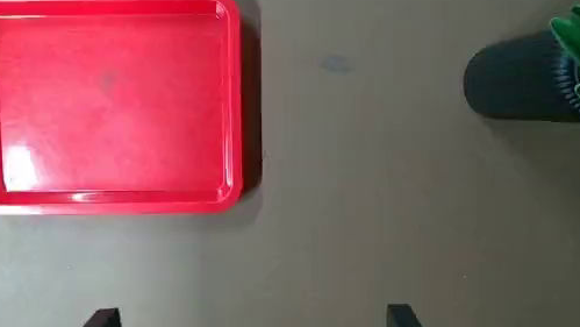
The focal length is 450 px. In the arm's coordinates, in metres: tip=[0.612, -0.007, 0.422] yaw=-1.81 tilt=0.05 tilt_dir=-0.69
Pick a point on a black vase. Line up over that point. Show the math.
Black vase: at (522, 77)
Where the gripper would land: (270, 171)
Offset right in the image: about 0.246 m
Offset up in the image: about 0.104 m
Image right, in the arm's axes = (cos(yaw), sin(yaw)) = (cos(-1.81), sin(-1.81)) = (-0.237, -0.972)
Image up, in the arm's axes = (-sin(yaw), cos(yaw)) = (0.972, -0.237)
Move = offset right * image right + offset up * image up = 0.246 * (-0.237, -0.972) + 0.104 * (0.972, -0.237) = (0.043, -0.264) m
Goal = tip + move = (0.612, -0.007) + (0.043, -0.264) = (0.655, -0.271) m
Distance to move = sqrt(0.043^2 + (-0.264)^2) = 0.267 m
Already lined up (within 0.02 m)? 0.267 >= 0.02, so no
